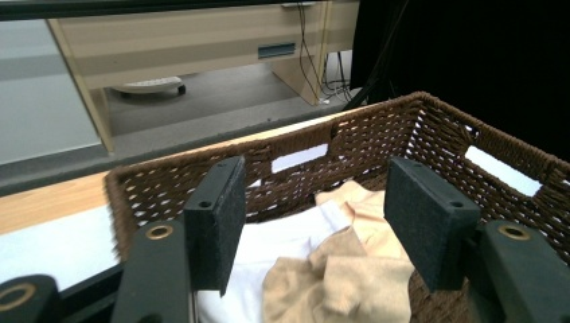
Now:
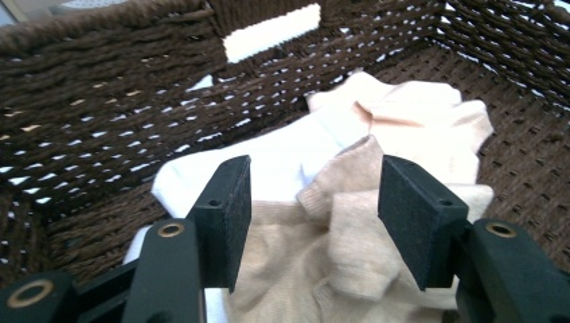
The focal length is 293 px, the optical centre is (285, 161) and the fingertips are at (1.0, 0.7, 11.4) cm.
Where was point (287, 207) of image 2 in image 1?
[301, 262]
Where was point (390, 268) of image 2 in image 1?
[355, 298]
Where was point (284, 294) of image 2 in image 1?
[295, 313]
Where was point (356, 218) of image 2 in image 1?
[338, 270]
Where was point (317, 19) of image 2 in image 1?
[325, 151]
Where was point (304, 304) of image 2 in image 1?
[306, 320]
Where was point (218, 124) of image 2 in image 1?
[257, 207]
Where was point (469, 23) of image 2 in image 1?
[423, 156]
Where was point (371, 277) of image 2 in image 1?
[344, 302]
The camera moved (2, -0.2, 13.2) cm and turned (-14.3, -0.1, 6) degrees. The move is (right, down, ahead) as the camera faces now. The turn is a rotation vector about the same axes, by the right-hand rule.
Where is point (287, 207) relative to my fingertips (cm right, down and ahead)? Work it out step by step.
Same point in image 1: (301, 262)
Lens distortion: small
Corrected for the turn = (301, 262) rotated by (14.3, 0.1, -6) degrees = (307, 183)
Parallax in y = 183 − 207 = -24 px
Pixels from centre = 183 − 161 = 22 px
Depth = (focal length × move down − pixels from centre × move ahead) / parallax = (293 × (-0.2) − 22 × 13.2) / (-24) = (-58.6 − 290.4) / (-24) = -349 / (-24) = 14.5 cm
Right of the camera = (x − centre x) × depth / focal length = (287 − 285) × 14.5 / 293 = 0.1 cm
Down from the camera = (y − centre y) × depth / focal length = (207 − 161) × 14.5 / 293 = 2.3 cm
From the fingertips = (right, down, depth) − fingertips = (0.1, 2.3, 14.5) − (1.0, 0.7, 11.4) = (-0.9, 1.6, 3.1) cm
Between the fingers? no
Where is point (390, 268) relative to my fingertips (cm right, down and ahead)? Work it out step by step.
Same point in image 1: (355, 298)
Lens distortion: small
Corrected for the turn = (355, 298) rotated by (14.3, 0.1, -6) degrees = (360, 210)
Parallax in y = 210 − 268 = -58 px
Pixels from centre = 210 − 161 = 49 px
Depth = (focal length × move down − pixels from centre × move ahead) / parallax = (293 × (-0.2) − 49 × 13.2) / (-58) = (-58.6 − 646.8) / (-58) = -705.4 / (-58) = 12.2 cm
Right of the camera = (x − centre x) × depth / focal length = (390 − 285) × 12.2 / 293 = 4.4 cm
Down from the camera = (y − centre y) × depth / focal length = (268 − 161) × 12.2 / 293 = 4.5 cm
From the fingertips = (right, down, depth) − fingertips = (4.4, 4.5, 12.2) − (1.0, 0.7, 11.4) = (3.4, 3.8, 0.8) cm
Between the fingers? no
